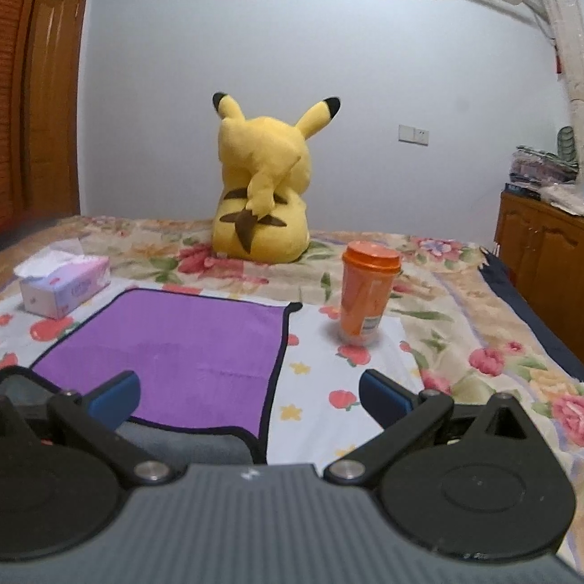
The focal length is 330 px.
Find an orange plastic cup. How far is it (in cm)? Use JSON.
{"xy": [373, 266], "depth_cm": 39.4}
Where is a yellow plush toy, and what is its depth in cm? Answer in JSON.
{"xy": [261, 219], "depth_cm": 73.2}
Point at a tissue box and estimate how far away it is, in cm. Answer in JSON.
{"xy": [56, 294], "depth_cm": 44.1}
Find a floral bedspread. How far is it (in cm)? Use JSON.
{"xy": [470, 347], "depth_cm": 47.1}
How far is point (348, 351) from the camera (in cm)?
43.5
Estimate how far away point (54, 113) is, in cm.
144.5
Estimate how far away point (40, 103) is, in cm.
132.0
